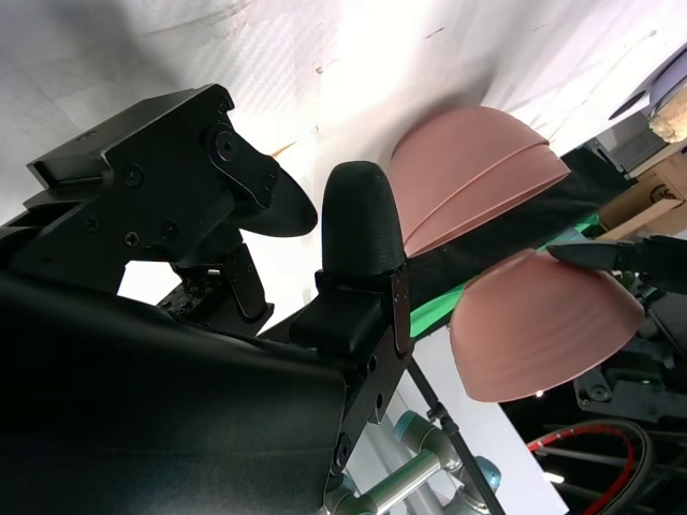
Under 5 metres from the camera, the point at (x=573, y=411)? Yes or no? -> yes
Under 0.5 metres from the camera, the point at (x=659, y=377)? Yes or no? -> yes
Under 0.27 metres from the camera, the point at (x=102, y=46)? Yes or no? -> yes
